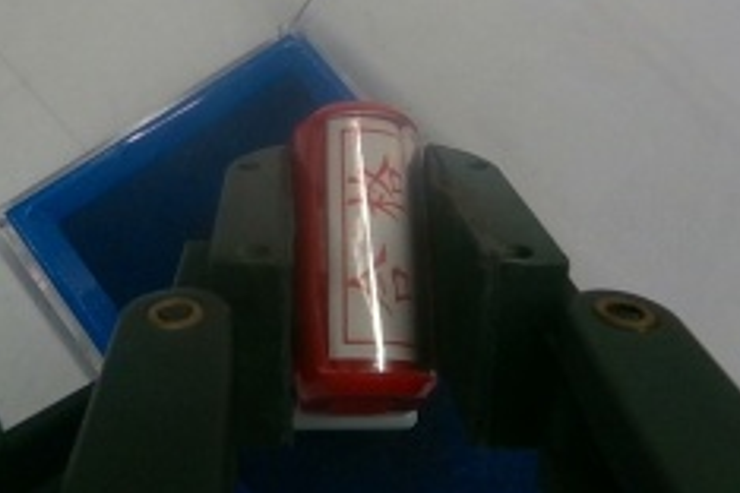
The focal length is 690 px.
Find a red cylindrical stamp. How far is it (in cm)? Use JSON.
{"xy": [365, 377], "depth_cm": 8.9}
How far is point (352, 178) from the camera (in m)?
0.10
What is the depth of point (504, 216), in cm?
8.5
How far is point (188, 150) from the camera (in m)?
0.16
